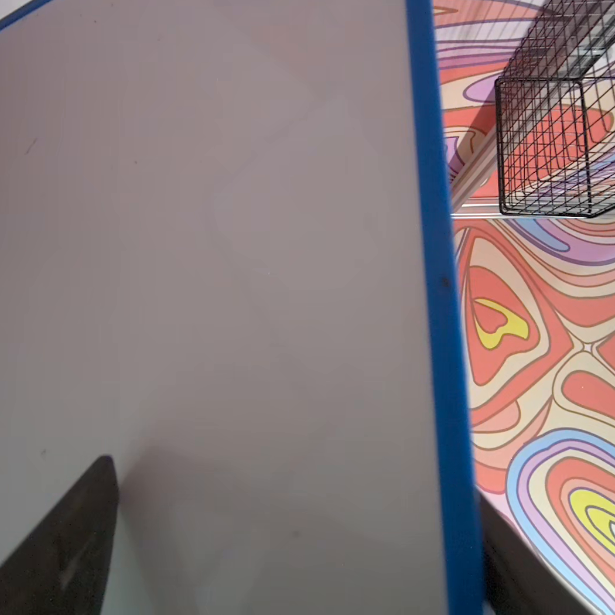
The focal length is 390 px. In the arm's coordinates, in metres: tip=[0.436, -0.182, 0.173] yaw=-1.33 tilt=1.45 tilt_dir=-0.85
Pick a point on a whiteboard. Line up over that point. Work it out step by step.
Whiteboard: at (183, 301)
Spot straight below the gripper: (157, 472)
Error right in the picture: about 0.000 m
Error up in the picture: about 0.040 m
Picture right, in the arm's axes = (cos(yaw), sin(yaw)) = (cos(-1.33), sin(-1.33)) = (0.238, -0.971)
Picture up, in the arm's axes = (-sin(yaw), cos(yaw)) = (0.971, 0.238)
Move = error right * picture right + error up * picture up = 0.000 * (0.238, -0.971) + 0.040 * (0.971, 0.238) = (0.039, 0.010) m
Target = tip + move = (0.436, -0.182) + (0.039, 0.010) = (0.475, -0.172) m
Length of the move = sqrt(0.039^2 + 0.010^2) = 0.040 m
Lined up before moving (within 0.02 m)? 0.040 >= 0.02, so no
